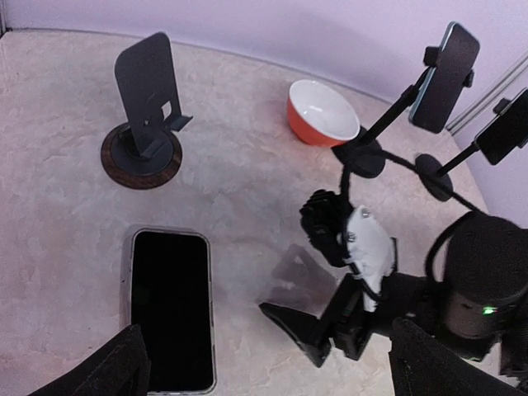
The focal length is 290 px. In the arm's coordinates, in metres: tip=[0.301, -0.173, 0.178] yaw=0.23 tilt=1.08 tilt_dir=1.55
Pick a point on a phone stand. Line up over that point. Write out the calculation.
Phone stand: at (142, 148)
Spot straight below the gripper: (190, 353)
Gap right in the image ≈ -0.069 m
Gap up in the image ≈ 0.164 m
Image right, in the arm's axes = (cos(yaw), sin(yaw)) = (cos(0.23), sin(0.23)) = (0.974, 0.228)
Image up, in the arm's axes = (-sin(yaw), cos(yaw)) = (-0.228, 0.974)
Move = gap right × image right + gap up × image up = -0.069 × (0.974, 0.228) + 0.164 × (-0.228, 0.974) = (-0.105, 0.144) m
New position = tip + move = (0.301, -0.173) + (-0.105, 0.144) = (0.196, -0.029) m
Length of the move = √((-0.105)² + 0.144²) = 0.178 m
Lined up to begin with (within 0.02 m)? 0.178 ≥ 0.02, so no
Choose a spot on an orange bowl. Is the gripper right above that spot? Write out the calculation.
Orange bowl: at (323, 120)
Spot straight below the gripper: (190, 353)
Gap right in the image ≈ 0.168 m
Gap up in the image ≈ 0.331 m
Image right, in the arm's axes = (cos(yaw), sin(yaw)) = (cos(0.23), sin(0.23)) = (0.974, 0.228)
Image up, in the arm's axes = (-sin(yaw), cos(yaw)) = (-0.228, 0.974)
Move = gap right × image right + gap up × image up = 0.168 × (0.974, 0.228) + 0.331 × (-0.228, 0.974) = (0.088, 0.361) m
New position = tip + move = (0.301, -0.173) + (0.088, 0.361) = (0.389, 0.188) m
Length of the move = √(0.088² + 0.361²) = 0.372 m
Lined up (within 0.02 m)? 0.372 ≥ 0.02, so no
